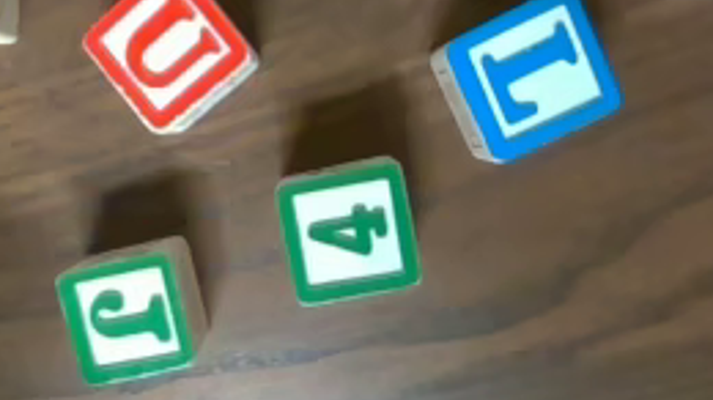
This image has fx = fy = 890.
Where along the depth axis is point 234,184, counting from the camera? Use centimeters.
24.4 cm
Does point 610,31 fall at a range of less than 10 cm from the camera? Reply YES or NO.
NO
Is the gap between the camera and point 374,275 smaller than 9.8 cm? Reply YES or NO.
NO
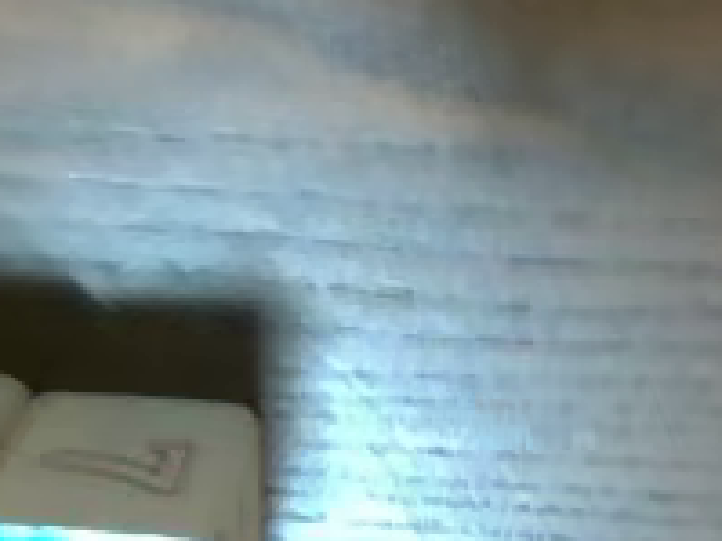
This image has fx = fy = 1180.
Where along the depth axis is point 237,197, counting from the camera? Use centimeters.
14.2 cm
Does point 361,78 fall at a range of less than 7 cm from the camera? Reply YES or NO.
NO
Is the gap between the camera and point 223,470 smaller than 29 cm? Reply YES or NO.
YES
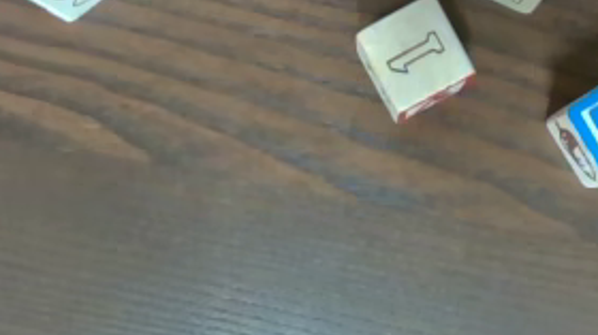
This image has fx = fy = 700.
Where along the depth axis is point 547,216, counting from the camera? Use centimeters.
24.6 cm
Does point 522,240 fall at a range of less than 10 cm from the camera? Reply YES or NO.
NO
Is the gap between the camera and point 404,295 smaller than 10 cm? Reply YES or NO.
NO
